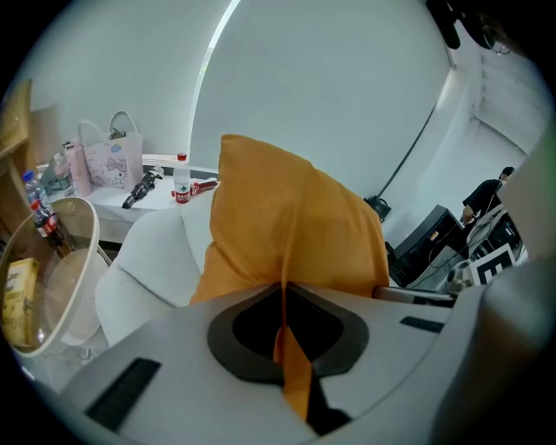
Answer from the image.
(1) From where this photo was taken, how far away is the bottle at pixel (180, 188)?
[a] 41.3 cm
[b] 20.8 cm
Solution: a
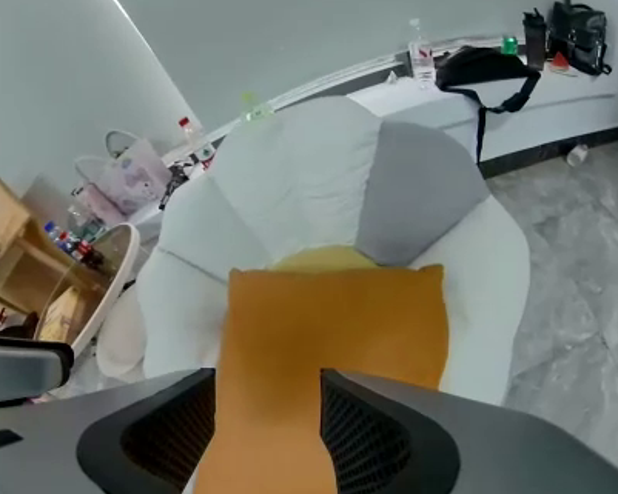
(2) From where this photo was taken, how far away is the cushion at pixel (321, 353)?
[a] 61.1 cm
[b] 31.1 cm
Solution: b
